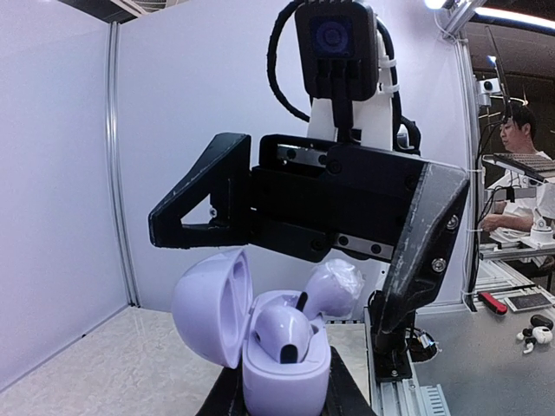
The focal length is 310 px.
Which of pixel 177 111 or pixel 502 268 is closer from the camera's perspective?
pixel 177 111

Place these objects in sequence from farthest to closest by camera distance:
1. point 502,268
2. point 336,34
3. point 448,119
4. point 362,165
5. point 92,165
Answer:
1. point 502,268
2. point 92,165
3. point 448,119
4. point 362,165
5. point 336,34

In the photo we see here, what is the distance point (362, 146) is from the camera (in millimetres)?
166

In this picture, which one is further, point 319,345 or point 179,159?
point 179,159

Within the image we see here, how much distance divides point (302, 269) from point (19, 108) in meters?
0.831

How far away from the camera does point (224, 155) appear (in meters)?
0.144

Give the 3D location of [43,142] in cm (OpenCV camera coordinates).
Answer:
(-59.2, -16.7, 60.3)

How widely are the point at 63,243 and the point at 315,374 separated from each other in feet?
2.748

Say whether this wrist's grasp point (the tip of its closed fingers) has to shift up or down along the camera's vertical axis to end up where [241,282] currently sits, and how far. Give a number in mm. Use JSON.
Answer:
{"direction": "up", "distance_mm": 30}

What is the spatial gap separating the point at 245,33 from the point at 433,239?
0.820m

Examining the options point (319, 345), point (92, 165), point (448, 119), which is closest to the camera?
point (319, 345)

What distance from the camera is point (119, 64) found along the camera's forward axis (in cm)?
82.5

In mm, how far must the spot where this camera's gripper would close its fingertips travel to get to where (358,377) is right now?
511

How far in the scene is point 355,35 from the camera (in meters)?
0.116

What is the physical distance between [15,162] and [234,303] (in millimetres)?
756

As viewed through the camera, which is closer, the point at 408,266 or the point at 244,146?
the point at 408,266

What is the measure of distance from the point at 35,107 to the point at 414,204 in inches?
32.90

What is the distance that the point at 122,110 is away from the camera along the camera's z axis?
33.28 inches

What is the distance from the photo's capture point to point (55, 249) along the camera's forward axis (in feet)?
2.089

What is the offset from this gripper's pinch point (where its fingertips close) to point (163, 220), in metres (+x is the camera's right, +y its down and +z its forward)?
(-0.049, -0.046, 0.028)

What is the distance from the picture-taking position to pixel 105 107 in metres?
0.827

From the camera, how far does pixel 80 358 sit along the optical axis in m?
0.556

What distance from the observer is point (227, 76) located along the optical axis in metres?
0.766

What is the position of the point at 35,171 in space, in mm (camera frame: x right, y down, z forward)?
(-593, -92, 582)

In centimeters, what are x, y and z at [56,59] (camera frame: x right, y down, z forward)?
(-59.9, -40.4, 60.6)

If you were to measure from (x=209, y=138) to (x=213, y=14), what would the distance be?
1.220ft

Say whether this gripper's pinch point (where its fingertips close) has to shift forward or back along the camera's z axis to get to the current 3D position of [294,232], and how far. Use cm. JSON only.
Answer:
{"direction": "forward", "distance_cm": 7.2}
